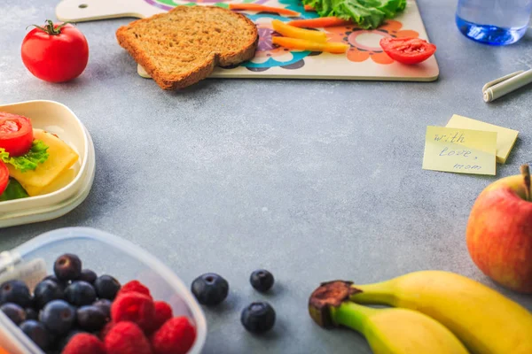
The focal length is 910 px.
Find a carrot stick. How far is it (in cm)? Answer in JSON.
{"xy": [309, 45], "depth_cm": 76.0}
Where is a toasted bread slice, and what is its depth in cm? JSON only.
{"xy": [189, 43], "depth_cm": 75.3}
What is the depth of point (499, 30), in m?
0.776
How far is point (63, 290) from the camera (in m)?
0.517
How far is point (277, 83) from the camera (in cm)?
73.8
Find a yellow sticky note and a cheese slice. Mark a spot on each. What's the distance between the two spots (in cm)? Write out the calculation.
Yellow sticky note: at (459, 150), depth ~ 65.8 cm
Cheese slice: at (47, 167), depth ~ 61.3 cm
Gap in the image plane ~ 28.8 cm
Depth gap = 65.8 - 61.3 = 4.5 cm
Total distance = sqrt(gap in the image plane**2 + depth gap**2) = sqrt(28.8**2 + 4.5**2) = 29.1 cm
